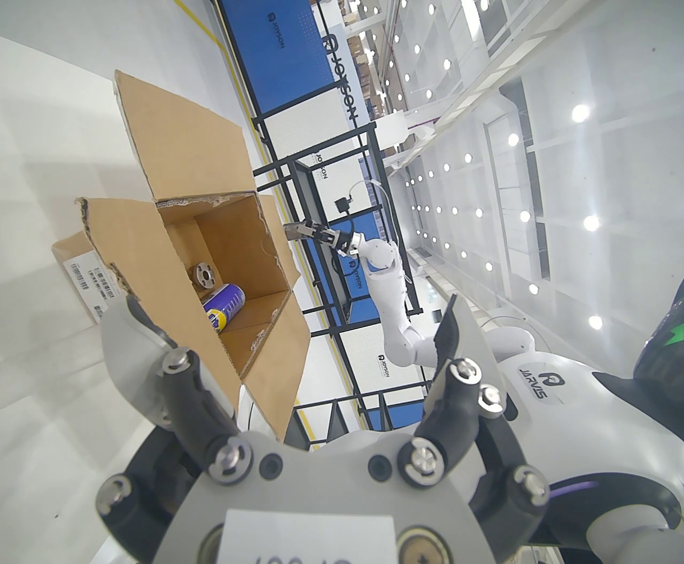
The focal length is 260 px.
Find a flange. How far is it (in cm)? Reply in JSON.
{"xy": [202, 274], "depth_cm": 49.9}
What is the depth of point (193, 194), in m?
0.32
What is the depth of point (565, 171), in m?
3.62
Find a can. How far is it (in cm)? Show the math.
Location: (224, 303)
Edges: (213, 295), (234, 316)
Apparent span = sqrt((234 - 213)^2 + (316 - 295)^2) = 30 px
Physical span ≈ 5.6 cm
Distance = focal length * physical span / apparent span = 260 * 5.6 / 30 = 48.5 cm
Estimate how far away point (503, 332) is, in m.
0.59
